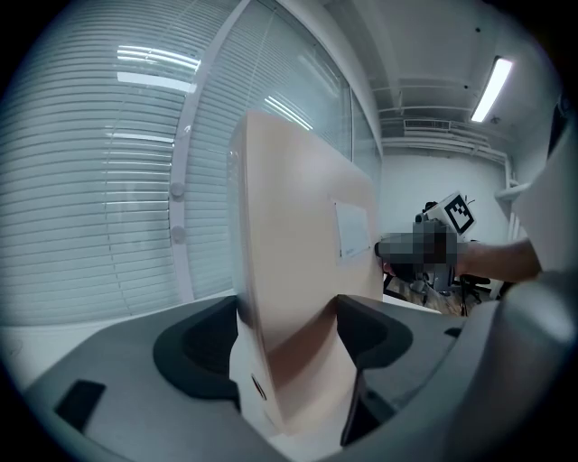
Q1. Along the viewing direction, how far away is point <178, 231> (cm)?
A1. I'd say 25.8 cm.

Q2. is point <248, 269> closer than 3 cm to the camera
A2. nope

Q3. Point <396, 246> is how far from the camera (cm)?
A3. I'd estimate 16.5 cm.

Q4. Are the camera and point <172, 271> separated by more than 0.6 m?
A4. nope

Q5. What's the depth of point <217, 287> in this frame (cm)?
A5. Maybe 36.8 cm.

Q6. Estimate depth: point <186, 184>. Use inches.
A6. That's 10.6 in.

